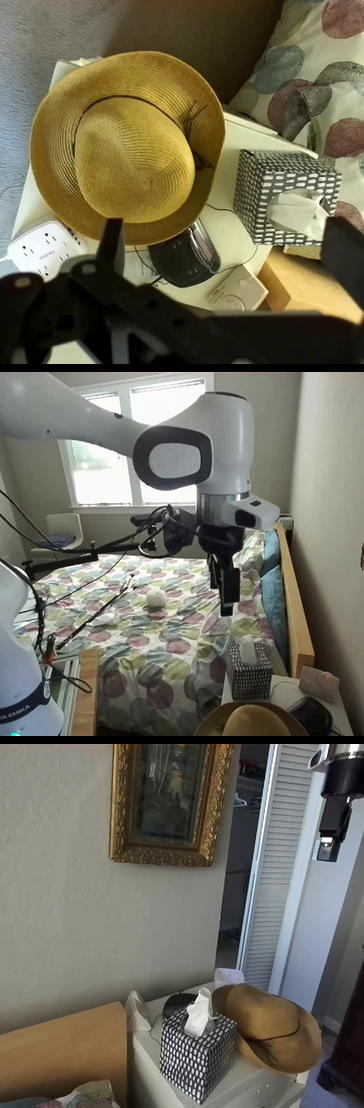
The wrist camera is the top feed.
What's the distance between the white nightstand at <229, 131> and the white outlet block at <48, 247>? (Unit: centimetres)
36.2 cm
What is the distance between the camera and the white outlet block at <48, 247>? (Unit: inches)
24.3 in
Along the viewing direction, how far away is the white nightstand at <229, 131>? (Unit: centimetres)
61.9 cm
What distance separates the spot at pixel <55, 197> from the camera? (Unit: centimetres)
59.3 cm
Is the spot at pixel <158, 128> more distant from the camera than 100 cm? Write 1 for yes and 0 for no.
0
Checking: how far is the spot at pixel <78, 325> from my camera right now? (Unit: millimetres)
113 mm
